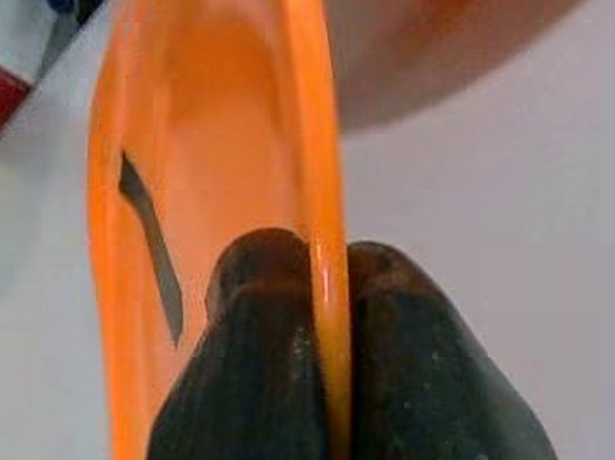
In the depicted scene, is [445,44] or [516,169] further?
[445,44]

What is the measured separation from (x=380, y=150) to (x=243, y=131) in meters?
0.102

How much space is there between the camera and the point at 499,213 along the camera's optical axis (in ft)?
0.620

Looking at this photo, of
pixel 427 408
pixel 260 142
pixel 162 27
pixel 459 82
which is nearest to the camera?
pixel 427 408

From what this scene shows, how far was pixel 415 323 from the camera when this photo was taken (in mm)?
70

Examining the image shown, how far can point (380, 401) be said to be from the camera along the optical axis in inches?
2.55

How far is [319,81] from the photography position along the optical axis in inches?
2.94

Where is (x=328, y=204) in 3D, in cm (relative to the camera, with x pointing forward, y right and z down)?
(7.3, 0.2, -0.3)

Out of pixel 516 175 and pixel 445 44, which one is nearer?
pixel 516 175

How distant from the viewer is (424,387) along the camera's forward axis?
64 mm

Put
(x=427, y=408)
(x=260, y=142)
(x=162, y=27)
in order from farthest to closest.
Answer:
(x=162, y=27), (x=260, y=142), (x=427, y=408)

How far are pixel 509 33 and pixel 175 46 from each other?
0.339 feet

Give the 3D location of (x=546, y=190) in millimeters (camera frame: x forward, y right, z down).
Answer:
(181, 60, -10)

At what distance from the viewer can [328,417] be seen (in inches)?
2.65

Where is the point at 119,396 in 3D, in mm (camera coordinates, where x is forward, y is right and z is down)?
(239, -64, 57)

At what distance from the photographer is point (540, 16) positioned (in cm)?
20.9

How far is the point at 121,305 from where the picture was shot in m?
0.244

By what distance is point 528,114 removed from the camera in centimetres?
19.7

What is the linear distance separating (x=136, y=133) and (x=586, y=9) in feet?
0.440

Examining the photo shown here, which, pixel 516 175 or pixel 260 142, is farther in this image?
pixel 516 175

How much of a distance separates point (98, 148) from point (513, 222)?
0.149 meters
